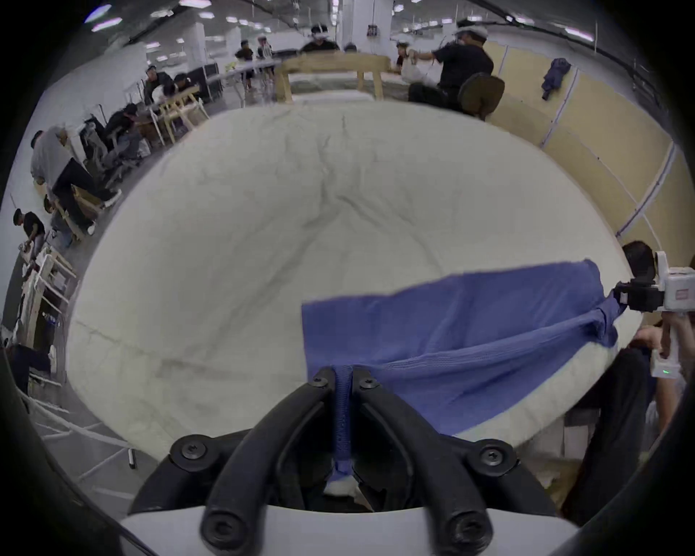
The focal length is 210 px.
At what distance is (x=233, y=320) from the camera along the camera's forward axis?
0.661 ft

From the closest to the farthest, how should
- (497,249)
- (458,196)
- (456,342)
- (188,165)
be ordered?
(456,342), (497,249), (458,196), (188,165)

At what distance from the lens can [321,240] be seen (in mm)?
257

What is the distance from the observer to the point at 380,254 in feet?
0.819

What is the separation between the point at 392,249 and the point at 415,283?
0.053 m

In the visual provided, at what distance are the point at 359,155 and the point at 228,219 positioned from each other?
278 millimetres

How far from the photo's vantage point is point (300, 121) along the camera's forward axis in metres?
0.485

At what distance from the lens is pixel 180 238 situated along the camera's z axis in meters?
0.255

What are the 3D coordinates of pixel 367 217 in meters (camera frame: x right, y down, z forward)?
(0.028, -0.087, 0.280)

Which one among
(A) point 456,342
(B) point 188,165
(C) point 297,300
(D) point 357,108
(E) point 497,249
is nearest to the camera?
(A) point 456,342

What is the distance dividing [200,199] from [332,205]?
25.2cm

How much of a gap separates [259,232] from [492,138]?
0.927 meters

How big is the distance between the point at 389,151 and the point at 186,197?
0.433m

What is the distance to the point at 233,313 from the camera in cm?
20.5

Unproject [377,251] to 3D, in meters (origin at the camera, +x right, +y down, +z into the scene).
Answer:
(0.036, -0.035, 0.252)

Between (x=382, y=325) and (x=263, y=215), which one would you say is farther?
(x=263, y=215)

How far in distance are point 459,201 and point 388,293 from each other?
9.24 inches

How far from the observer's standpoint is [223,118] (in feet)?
1.919

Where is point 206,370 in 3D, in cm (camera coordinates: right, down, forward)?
(-15.0, 9.8, 17.2)

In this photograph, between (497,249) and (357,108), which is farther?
(357,108)

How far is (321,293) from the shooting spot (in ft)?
0.729

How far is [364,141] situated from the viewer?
1.342 ft

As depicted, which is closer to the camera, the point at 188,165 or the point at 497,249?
the point at 497,249
